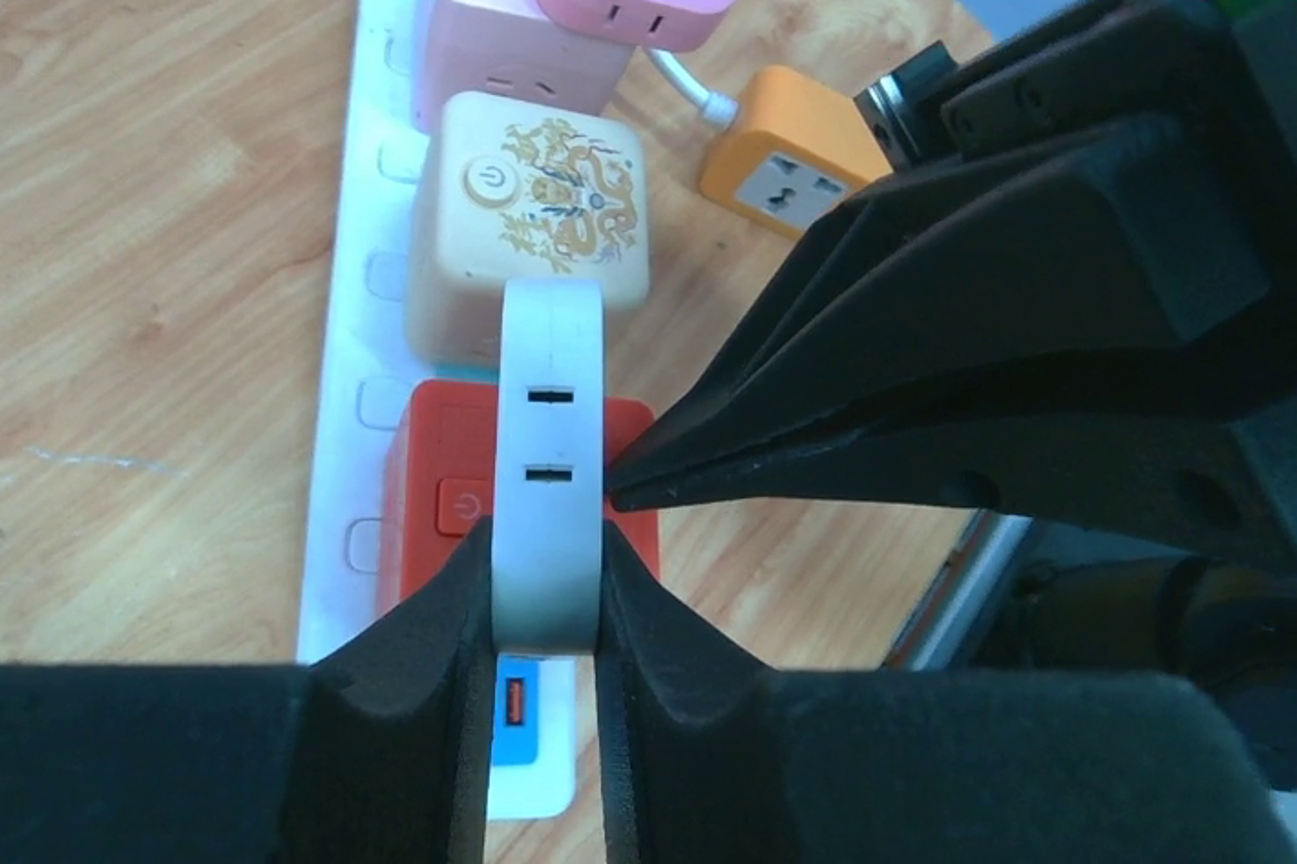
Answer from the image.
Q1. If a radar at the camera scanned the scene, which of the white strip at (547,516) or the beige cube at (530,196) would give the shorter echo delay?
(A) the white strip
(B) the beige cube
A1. A

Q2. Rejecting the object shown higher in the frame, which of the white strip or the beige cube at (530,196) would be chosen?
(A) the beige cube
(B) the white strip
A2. B

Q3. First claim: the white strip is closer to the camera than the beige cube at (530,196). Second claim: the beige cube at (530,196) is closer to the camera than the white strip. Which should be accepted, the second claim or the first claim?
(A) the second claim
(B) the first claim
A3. B

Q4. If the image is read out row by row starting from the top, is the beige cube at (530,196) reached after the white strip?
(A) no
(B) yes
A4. A

